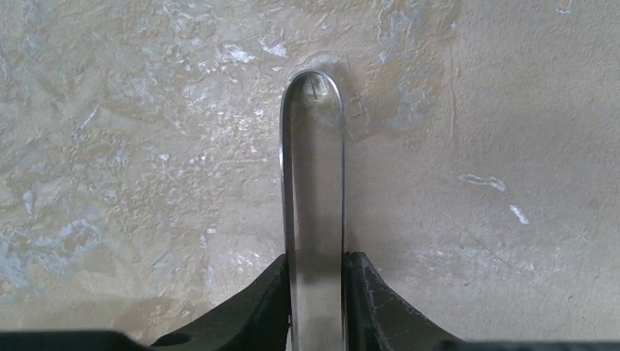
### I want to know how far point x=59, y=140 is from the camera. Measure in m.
About 0.152 m.

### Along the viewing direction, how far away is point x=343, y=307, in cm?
I'd say 15.3 cm.

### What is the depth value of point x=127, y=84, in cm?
I'd estimate 14.3 cm.

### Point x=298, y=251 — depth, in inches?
Roughly 6.0 in.

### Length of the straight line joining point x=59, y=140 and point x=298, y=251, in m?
Around 0.095 m, point to point.

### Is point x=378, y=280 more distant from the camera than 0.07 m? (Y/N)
Y

